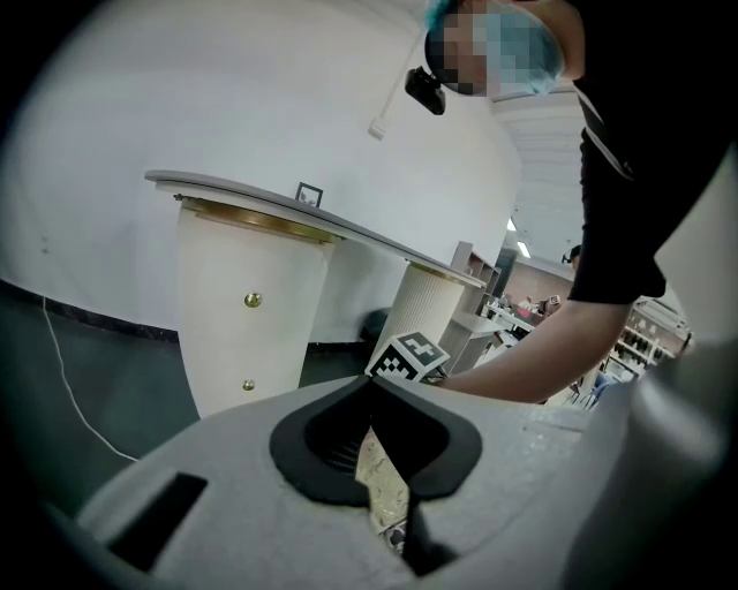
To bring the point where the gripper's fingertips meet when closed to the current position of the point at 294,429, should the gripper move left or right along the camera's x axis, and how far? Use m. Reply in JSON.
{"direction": "left", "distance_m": 0.036}

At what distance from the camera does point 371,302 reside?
1.14 metres

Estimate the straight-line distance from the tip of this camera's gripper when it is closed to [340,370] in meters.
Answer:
1.02

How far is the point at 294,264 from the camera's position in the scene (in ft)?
1.00

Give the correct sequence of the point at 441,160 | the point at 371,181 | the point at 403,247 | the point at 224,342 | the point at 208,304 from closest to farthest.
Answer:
the point at 208,304
the point at 224,342
the point at 403,247
the point at 371,181
the point at 441,160

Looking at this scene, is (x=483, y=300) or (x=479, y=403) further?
(x=483, y=300)

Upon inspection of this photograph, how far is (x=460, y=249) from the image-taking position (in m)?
1.37

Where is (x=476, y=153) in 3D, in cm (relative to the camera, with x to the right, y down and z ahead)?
(93.7, -120.6, 113.0)

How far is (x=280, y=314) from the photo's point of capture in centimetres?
32.1

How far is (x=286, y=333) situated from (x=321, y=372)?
710 mm

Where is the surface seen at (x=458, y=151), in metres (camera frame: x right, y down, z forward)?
(0.684, -1.079, 1.030)

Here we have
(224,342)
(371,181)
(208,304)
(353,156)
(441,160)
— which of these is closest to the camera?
(208,304)

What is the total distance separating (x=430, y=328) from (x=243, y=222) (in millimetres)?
764

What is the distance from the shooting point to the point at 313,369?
946 mm

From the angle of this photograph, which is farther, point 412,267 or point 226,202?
point 412,267

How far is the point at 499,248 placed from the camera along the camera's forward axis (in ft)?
6.25

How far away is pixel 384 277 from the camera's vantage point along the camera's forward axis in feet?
3.67

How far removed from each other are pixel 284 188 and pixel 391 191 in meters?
0.58

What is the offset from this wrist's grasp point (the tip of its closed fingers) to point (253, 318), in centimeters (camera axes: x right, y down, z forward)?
(-22.1, -0.4, 17.2)

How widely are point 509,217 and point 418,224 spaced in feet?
5.67

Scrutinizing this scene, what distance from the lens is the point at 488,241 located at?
1.68 m

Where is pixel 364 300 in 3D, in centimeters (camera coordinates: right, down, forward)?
(-2.7, 5.4, 110.7)

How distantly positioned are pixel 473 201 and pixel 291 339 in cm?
171.5

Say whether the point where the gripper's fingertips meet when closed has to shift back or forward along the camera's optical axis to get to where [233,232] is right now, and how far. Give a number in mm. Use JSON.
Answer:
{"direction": "forward", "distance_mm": 107}

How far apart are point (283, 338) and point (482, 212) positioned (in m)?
1.91

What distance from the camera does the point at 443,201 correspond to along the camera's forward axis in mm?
1129

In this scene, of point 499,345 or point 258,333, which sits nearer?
point 258,333
